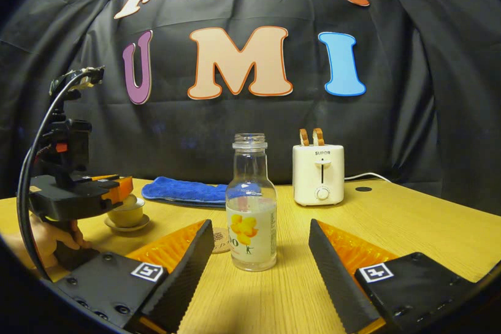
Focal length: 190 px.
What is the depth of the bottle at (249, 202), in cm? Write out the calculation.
Physical span ~ 5.5 cm
Edges: (225, 202), (276, 202)
Apparent span = 276 - 225 = 51 px
Depth = focal length * physical span / apparent span = 190 * 5.5 / 51 = 20.5 cm
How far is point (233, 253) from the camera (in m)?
0.206
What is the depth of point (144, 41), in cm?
51.2
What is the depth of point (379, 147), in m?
0.642
